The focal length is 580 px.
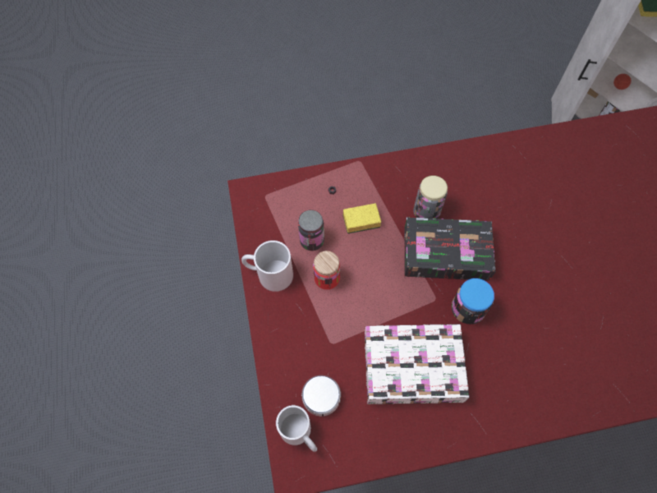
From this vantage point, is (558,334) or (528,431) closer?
(528,431)

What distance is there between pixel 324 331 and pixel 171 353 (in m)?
1.043

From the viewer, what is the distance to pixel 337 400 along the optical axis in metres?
1.270

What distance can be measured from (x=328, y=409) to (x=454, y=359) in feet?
0.985

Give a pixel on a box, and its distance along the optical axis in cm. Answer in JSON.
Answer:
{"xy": [448, 249], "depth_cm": 140.3}

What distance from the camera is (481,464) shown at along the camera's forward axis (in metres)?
2.027

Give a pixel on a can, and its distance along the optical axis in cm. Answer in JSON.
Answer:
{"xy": [321, 395], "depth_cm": 127.4}

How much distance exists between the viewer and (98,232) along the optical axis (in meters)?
2.440

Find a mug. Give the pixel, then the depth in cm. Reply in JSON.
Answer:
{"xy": [272, 262], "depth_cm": 145.0}

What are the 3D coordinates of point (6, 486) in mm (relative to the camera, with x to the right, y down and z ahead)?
(-1117, 832, 2005)

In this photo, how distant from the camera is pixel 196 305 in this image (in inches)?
90.31

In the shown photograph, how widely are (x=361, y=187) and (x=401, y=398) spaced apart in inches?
22.59

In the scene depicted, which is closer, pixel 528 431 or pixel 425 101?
pixel 528 431

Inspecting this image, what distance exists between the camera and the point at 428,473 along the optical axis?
2.015m

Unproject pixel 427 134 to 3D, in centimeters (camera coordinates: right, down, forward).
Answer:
(45.3, -51.4, 265.1)

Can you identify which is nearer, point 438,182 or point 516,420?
point 516,420

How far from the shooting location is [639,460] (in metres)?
2.029

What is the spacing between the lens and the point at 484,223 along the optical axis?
143.3 centimetres

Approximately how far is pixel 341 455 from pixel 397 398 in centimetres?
17.2

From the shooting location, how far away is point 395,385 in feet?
4.132
